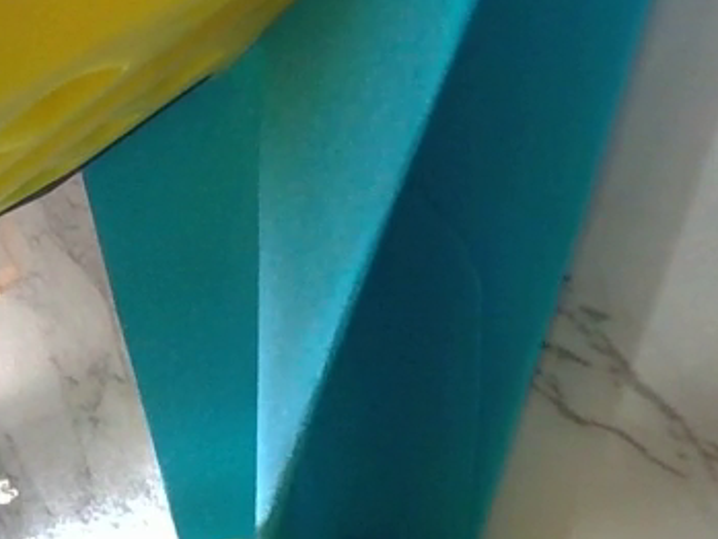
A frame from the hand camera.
Along the camera's viewing axis, the surface at <636, 101> is sixty-four millimetres out.
The camera's distance to the surface at <626, 112> comes out to sixty-five millimetres.
The surface at <27, 23> has a depth from the camera of forty-nine millimetres.
